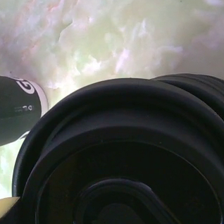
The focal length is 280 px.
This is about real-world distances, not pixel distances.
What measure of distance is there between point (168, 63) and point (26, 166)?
6.29 inches

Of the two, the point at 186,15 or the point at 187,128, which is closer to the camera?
the point at 187,128

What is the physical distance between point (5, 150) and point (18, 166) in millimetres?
267

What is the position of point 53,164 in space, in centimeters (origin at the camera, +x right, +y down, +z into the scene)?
(-1.8, 1.6, 8.4)

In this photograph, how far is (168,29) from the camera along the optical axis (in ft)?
0.73

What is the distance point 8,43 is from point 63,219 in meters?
0.28

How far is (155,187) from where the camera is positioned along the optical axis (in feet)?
0.28

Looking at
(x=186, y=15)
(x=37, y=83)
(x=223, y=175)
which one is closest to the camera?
(x=223, y=175)

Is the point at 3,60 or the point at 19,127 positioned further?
the point at 3,60

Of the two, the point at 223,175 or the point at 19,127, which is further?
the point at 19,127

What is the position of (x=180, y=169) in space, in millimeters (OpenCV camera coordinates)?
(20, 17, 82)

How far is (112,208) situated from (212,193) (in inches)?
1.21

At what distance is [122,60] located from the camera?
0.815 ft

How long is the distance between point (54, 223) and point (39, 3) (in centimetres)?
26.0

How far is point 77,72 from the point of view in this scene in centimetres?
27.6

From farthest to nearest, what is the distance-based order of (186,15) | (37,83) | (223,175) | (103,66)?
1. (37,83)
2. (103,66)
3. (186,15)
4. (223,175)

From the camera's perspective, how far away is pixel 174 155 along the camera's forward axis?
0.265 feet

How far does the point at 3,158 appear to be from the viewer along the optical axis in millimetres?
350

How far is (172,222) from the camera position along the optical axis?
0.08 m

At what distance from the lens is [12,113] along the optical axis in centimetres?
25.3

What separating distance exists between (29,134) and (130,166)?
1.50 inches

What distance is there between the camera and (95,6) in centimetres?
25.8

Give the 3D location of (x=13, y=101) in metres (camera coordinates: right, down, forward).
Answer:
(-0.091, -0.010, 0.256)
